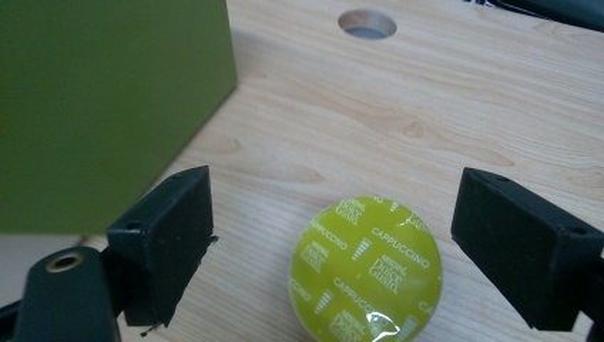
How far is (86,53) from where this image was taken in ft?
0.34

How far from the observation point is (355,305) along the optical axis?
10.5cm

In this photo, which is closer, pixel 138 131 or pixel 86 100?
pixel 86 100

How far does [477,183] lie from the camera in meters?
0.08

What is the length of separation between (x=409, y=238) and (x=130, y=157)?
0.405 ft

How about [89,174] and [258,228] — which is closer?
[89,174]

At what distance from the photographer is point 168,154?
163 millimetres

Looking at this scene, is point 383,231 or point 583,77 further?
point 583,77

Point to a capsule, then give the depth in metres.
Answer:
(365,264), 0.111 metres

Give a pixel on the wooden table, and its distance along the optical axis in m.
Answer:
(456,121), 0.198 m

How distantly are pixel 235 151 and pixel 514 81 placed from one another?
20.7 centimetres

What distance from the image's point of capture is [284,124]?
0.19 metres

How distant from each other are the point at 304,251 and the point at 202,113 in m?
0.11

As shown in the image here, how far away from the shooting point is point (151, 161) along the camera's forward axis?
15.2 centimetres

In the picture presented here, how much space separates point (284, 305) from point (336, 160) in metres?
0.08

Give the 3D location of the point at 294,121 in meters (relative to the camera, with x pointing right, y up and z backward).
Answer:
(-0.005, 0.030, -0.192)

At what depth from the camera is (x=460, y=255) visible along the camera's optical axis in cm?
14.4

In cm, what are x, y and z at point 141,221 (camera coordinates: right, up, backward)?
(-3.3, -1.1, -6.4)

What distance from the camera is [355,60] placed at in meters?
0.23
